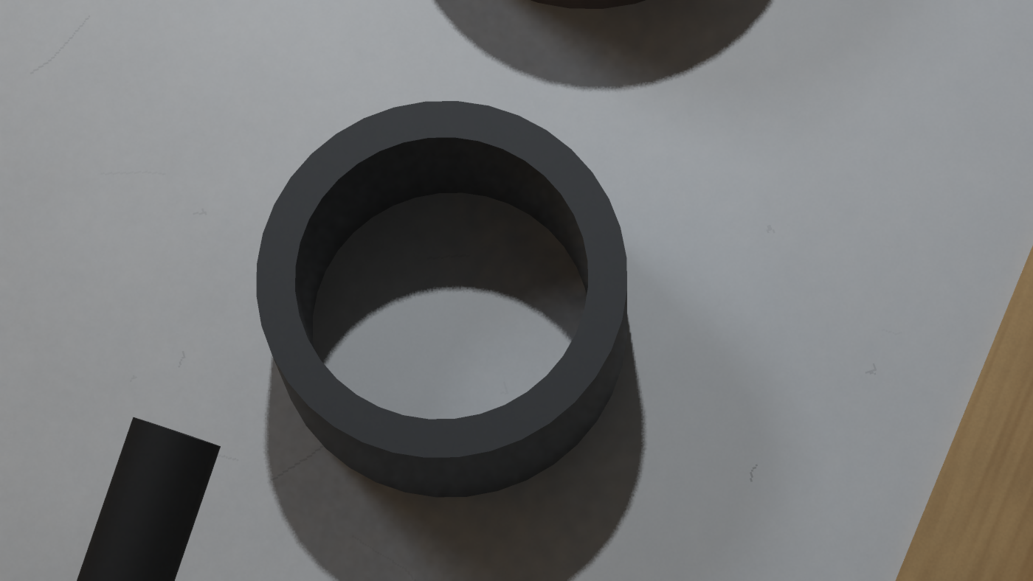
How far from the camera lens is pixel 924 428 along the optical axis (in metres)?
0.85

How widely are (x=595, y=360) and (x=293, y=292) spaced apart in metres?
0.08

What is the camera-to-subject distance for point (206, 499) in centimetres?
84.7

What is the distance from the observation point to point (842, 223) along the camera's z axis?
86.3 centimetres

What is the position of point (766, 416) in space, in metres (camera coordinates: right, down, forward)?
(0.067, 0.034, 0.849)

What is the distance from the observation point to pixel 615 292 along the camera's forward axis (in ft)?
2.66

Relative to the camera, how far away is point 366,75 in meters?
0.88

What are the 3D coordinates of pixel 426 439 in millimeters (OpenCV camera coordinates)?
(-23, 38, 801)

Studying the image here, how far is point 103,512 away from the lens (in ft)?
2.39

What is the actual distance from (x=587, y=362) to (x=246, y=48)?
15.0 cm

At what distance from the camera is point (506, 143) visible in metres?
0.82

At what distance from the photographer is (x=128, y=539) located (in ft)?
2.37

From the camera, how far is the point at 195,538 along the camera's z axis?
0.84m

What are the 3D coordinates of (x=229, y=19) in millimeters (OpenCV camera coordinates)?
(-81, -76, 885)

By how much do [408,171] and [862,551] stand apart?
0.16m

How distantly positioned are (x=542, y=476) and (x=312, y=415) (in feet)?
0.23

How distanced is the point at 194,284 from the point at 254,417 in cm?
4.1

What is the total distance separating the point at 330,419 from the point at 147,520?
3.59 inches
